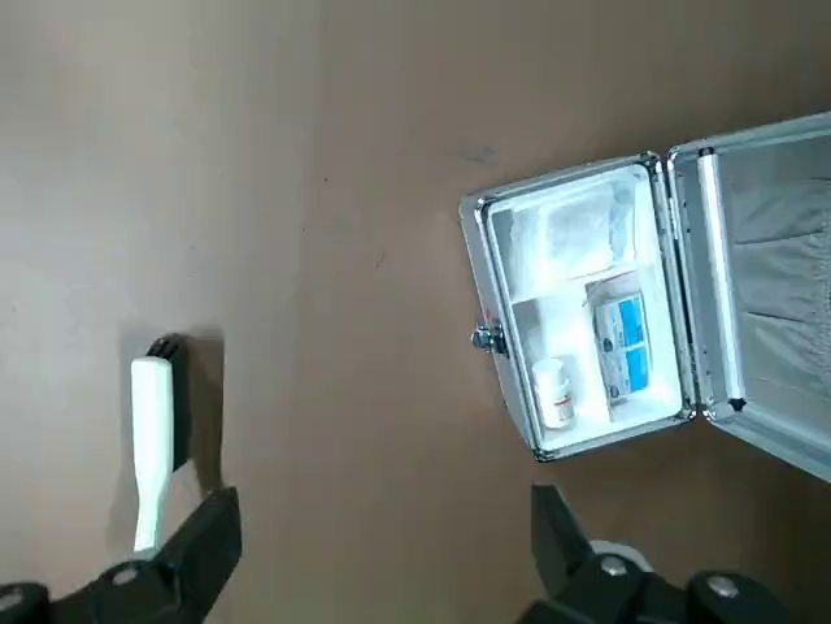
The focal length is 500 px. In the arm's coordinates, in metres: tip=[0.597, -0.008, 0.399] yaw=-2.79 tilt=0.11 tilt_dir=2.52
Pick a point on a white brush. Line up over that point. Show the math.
White brush: pixel (151, 373)
Going straight down, the gripper lands at: (387, 290)
Offset right in the image ~ -0.234 m
Offset up in the image ~ -0.069 m
Image right, in the arm's axes = (cos(yaw), sin(yaw)) = (cos(-2.79), sin(-2.79)) = (-0.939, -0.344)
Image up, in the arm's axes = (-sin(yaw), cos(yaw)) = (0.344, -0.939)
Move = offset right * image right + offset up * image up = -0.234 * (-0.939, -0.344) + (-0.069) * (0.344, -0.939) = (0.196, 0.145) m
New position = tip + move = (0.597, -0.008) + (0.196, 0.145) = (0.793, 0.137) m
Distance to move = sqrt(0.196**2 + 0.145**2) = 0.244 m
Lined up before the move (within 0.02 m)? 0.244 >= 0.02, so no
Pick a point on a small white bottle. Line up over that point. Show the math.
Small white bottle: pixel (552, 384)
Going straight down, the gripper lands at: (387, 290)
Offset right in the image ~ 0.150 m
Offset up in the image ~ -0.074 m
Image right, in the arm's axes = (cos(yaw), sin(yaw)) = (cos(-2.79), sin(-2.79)) = (-0.939, -0.344)
Image up, in the arm's axes = (-sin(yaw), cos(yaw)) = (0.344, -0.939)
Move = offset right * image right + offset up * image up = 0.150 * (-0.939, -0.344) + (-0.074) * (0.344, -0.939) = (-0.166, 0.018) m
New position = tip + move = (0.597, -0.008) + (-0.166, 0.018) = (0.431, 0.010) m
Distance to move = sqrt((-0.166)**2 + 0.018**2) = 0.167 m
Lined up before the move (within 0.02 m)? 0.167 >= 0.02, so no
